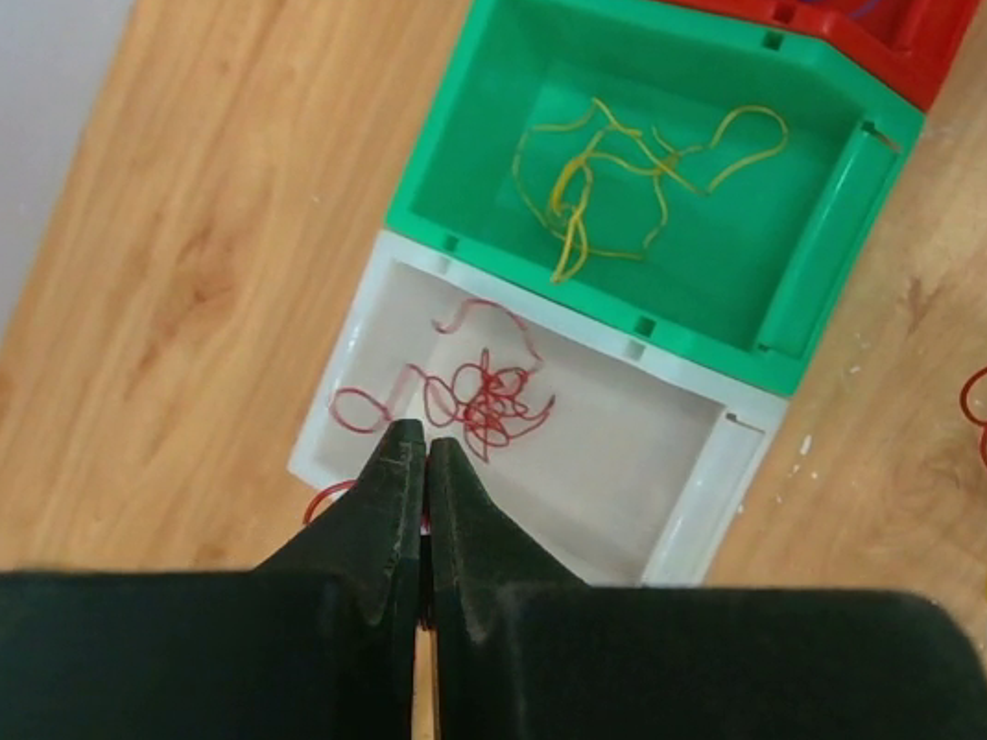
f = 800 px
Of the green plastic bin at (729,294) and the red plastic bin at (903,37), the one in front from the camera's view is the red plastic bin.
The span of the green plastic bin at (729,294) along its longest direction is 181 mm.
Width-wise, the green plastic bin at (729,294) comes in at 120 mm.
